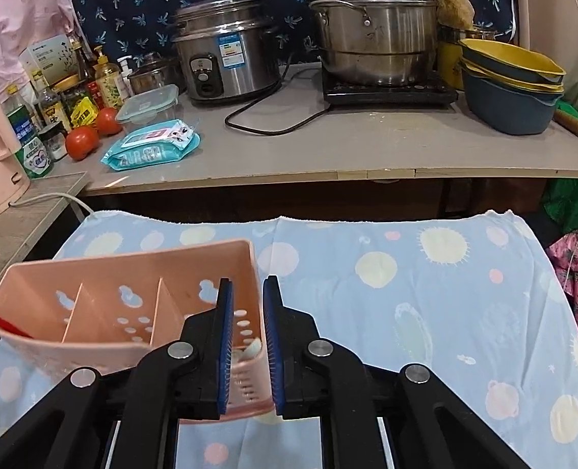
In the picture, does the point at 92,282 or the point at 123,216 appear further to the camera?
the point at 123,216

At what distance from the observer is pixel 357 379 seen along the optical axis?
0.07 m

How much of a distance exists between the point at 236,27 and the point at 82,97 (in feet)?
1.65

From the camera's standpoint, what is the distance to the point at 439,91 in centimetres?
53.2

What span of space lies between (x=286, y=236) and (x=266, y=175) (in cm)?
11.6

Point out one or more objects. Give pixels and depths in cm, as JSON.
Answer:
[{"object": "pink perforated utensil holder", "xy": [122, 305], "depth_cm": 20.3}, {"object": "steamer pot", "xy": [372, 16], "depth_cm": 44.7}, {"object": "rice cooker", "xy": [226, 52], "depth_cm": 59.5}, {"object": "blue patterned cloth", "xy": [422, 301], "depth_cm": 29.2}, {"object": "counter", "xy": [346, 158], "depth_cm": 46.0}]

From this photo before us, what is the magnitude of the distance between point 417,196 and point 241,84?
0.45 meters

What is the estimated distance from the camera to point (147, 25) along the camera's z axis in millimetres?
801

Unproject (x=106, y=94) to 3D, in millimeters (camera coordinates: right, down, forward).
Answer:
(-530, -410, 753)

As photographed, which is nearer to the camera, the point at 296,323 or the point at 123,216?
the point at 296,323

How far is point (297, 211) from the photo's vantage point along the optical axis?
53.5cm

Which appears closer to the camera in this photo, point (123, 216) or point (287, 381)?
point (287, 381)

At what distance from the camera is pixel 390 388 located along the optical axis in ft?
0.23

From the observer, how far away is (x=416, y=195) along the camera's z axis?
57.1cm

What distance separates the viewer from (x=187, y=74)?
64.8 cm

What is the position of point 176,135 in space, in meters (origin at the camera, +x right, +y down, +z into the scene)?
(-0.201, -0.178, 0.525)

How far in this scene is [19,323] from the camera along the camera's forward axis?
0.534 ft

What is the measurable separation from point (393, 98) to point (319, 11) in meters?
0.22
